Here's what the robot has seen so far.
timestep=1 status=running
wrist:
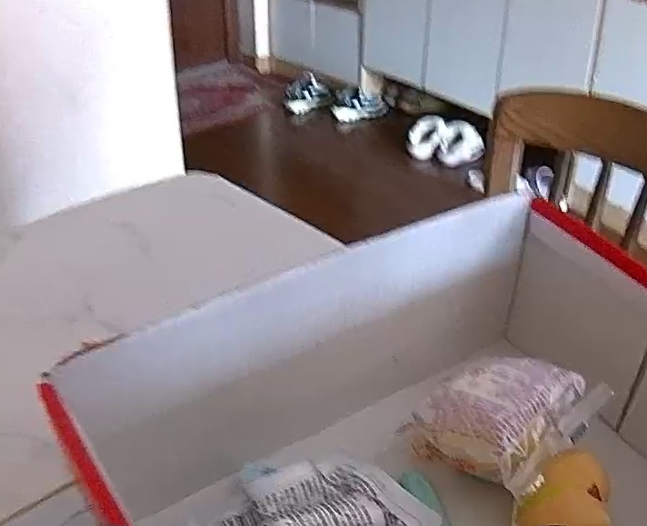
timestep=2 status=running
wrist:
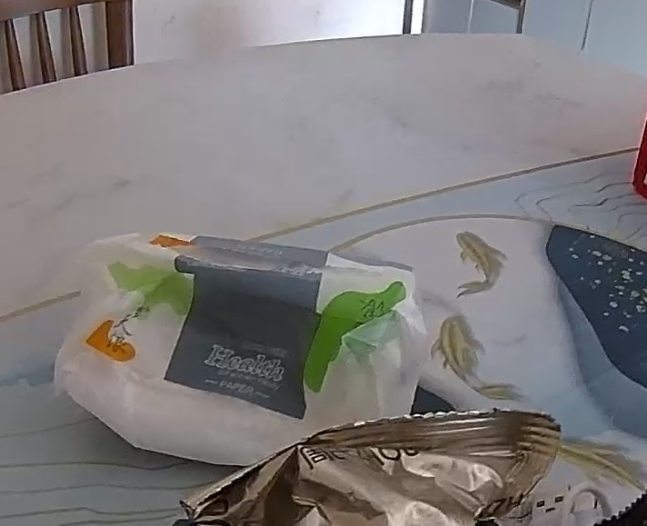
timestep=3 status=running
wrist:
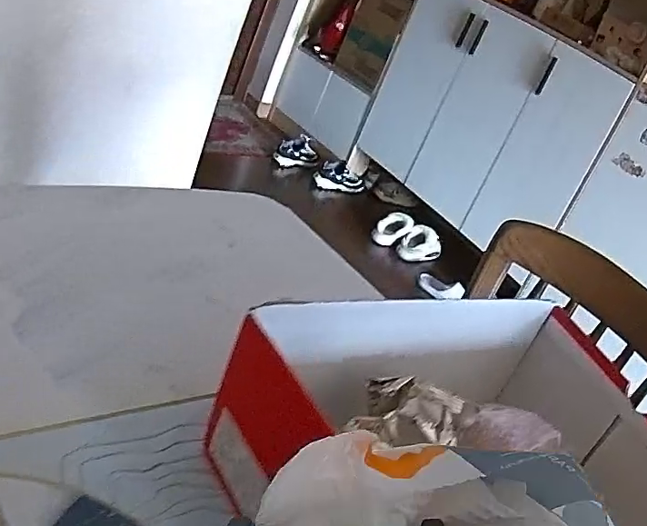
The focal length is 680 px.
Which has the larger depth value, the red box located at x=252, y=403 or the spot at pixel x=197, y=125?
The spot at pixel x=197, y=125.
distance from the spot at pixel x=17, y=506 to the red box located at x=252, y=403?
142 mm.
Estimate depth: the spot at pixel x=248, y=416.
357 mm.
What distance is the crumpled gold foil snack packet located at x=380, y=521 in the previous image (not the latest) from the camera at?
131 mm.
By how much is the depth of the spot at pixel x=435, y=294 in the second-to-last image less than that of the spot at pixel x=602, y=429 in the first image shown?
82 mm.
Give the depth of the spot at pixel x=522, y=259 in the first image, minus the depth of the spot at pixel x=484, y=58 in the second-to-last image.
-203 mm.
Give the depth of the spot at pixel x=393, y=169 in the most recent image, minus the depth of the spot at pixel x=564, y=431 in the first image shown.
2387 mm.
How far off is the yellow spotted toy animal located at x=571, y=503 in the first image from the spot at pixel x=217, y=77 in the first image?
2996 mm.
